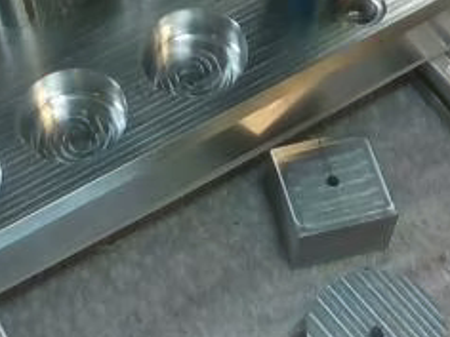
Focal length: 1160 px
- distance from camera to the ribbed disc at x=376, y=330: 409mm
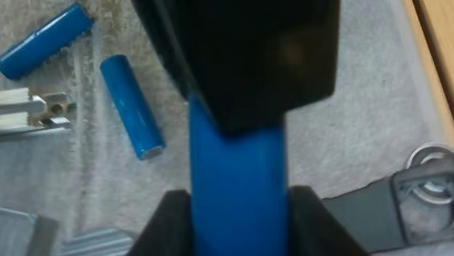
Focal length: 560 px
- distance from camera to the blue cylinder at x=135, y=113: 329mm
